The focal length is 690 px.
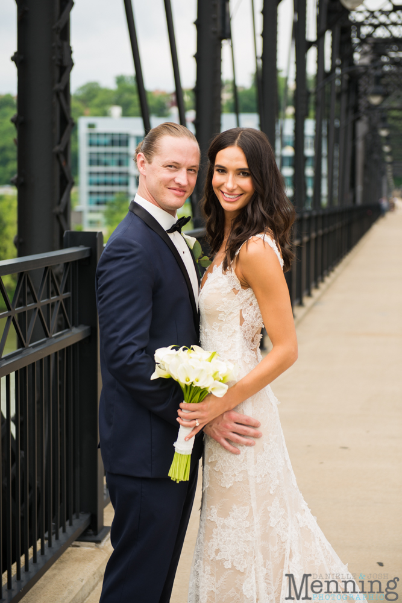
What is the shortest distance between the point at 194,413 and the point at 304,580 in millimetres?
784

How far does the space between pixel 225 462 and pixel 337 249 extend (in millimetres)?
16302

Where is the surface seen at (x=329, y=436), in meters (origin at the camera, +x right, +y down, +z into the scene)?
(0.95, 1.00, 5.07)

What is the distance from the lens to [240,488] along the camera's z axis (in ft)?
7.47

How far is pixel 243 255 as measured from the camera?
7.08 feet

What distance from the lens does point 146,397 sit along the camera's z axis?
1995 millimetres

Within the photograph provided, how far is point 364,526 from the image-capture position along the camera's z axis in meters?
3.65

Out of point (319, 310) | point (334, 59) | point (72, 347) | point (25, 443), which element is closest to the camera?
point (25, 443)

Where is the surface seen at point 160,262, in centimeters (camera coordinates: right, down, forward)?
(-12, -12, 205)

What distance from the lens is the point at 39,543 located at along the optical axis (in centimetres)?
310

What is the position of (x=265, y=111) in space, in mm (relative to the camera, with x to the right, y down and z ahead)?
(861, -2529, 9148)

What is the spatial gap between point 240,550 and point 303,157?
10025 mm

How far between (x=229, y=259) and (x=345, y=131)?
26252 mm

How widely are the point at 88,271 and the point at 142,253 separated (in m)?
1.17

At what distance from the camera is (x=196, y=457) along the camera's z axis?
229 cm

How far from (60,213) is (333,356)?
486 cm

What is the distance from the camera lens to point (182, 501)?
2188mm

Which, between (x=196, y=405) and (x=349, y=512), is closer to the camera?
(x=196, y=405)

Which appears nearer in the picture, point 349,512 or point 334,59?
point 349,512

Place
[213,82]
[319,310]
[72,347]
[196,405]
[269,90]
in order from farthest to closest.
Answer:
[319,310] → [269,90] → [213,82] → [72,347] → [196,405]

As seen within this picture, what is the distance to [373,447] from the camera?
485 cm

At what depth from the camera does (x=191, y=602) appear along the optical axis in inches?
95.0

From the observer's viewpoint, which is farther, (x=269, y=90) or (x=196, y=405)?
(x=269, y=90)
